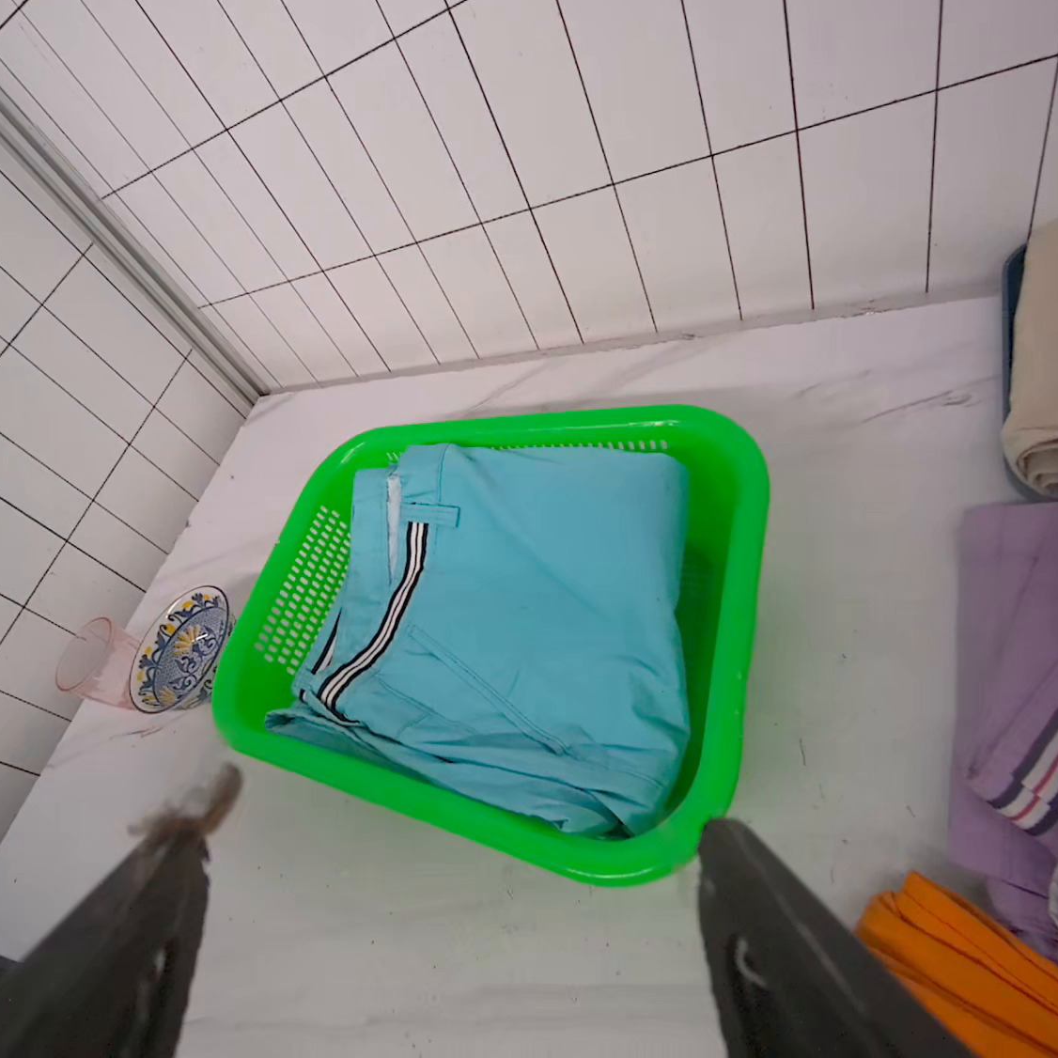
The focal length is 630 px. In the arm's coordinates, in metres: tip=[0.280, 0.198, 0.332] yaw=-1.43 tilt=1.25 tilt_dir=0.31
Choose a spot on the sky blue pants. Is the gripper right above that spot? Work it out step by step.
Sky blue pants: pixel (511, 633)
Going straight down, the gripper lands at: (768, 1040)
Error right in the image ≈ -0.090 m
Error up in the image ≈ 0.192 m
Image right, in the arm's axes = (cos(yaw), sin(yaw)) = (cos(-1.43), sin(-1.43)) = (0.140, -0.990)
Image up, in the arm's axes = (-sin(yaw), cos(yaw)) = (0.990, 0.140)
Move = error right × image right + error up × image up = -0.090 × (0.140, -0.990) + 0.192 × (0.990, 0.140) = (0.177, 0.116) m
New position = tip + move = (0.280, 0.198) + (0.177, 0.116) = (0.457, 0.314) m
Length of the move = √(0.177² + 0.116²) = 0.212 m
Lined up (within 0.02 m)? 0.212 ≥ 0.02, so no
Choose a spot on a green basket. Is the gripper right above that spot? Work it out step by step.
Green basket: pixel (741, 614)
Going straight down, the gripper lands at: (768, 1040)
Error right in the image ≈ 0.047 m (measured parallel to the ground, though from here the point appears left of the landing spot)
Error up in the image ≈ 0.150 m
Image right, in the arm's axes = (cos(yaw), sin(yaw)) = (cos(-1.43), sin(-1.43)) = (0.140, -0.990)
Image up, in the arm's axes = (-sin(yaw), cos(yaw)) = (0.990, 0.140)
Move = error right × image right + error up × image up = 0.047 × (0.140, -0.990) + 0.150 × (0.990, 0.140) = (0.155, -0.026) m
New position = tip + move = (0.280, 0.198) + (0.155, -0.026) = (0.435, 0.172) m
Length of the move = √(0.155² + (-0.026)²) = 0.157 m
Lined up (within 0.02 m)? 0.157 ≥ 0.02, so no
